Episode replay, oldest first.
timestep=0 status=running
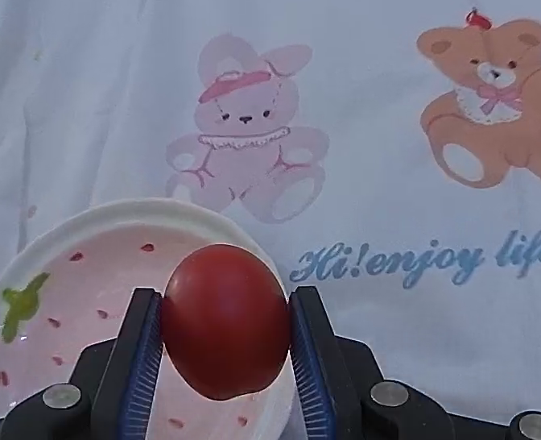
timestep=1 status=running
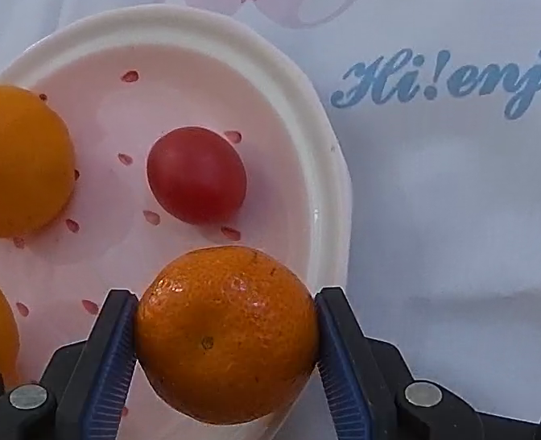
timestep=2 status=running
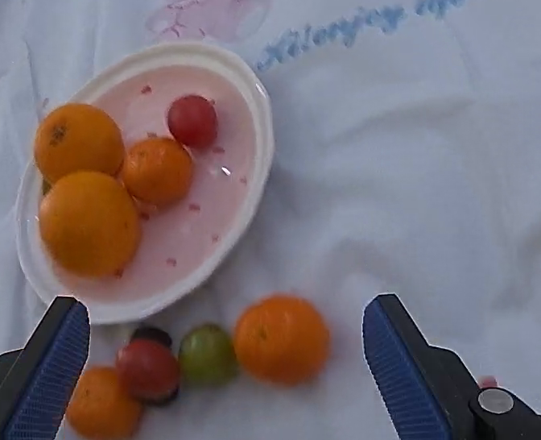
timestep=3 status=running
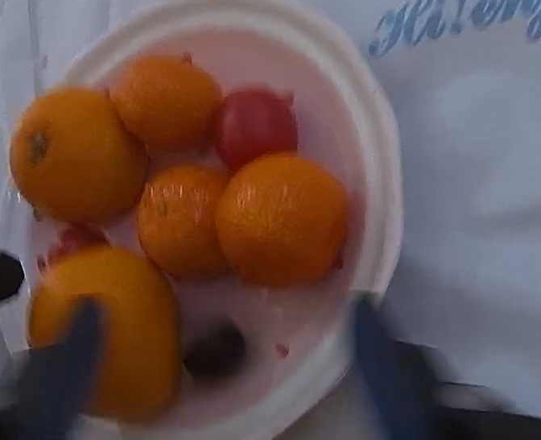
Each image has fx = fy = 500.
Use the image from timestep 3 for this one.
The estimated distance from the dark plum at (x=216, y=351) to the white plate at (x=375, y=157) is 8.9 cm.
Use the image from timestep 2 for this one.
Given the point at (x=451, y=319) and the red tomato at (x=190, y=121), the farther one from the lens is the red tomato at (x=190, y=121).
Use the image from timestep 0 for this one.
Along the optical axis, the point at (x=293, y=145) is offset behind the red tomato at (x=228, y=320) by 19.8 cm.
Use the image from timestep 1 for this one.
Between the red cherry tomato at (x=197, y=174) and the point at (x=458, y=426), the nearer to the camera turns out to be the point at (x=458, y=426).
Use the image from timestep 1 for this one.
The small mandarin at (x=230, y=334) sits 10.2 cm from the camera.
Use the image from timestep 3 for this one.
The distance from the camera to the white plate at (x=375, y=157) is 15.4 cm.
